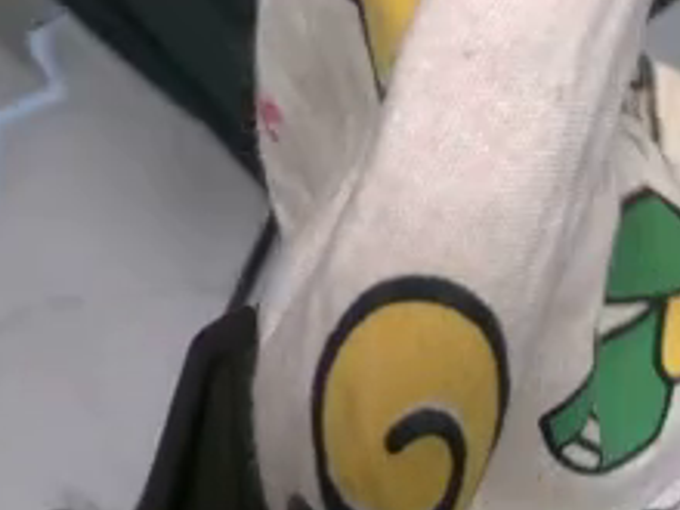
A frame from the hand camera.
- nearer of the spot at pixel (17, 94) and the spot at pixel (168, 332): the spot at pixel (168, 332)
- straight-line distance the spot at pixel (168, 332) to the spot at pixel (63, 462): 0.2 m
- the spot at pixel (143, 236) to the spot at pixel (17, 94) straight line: 0.4 m
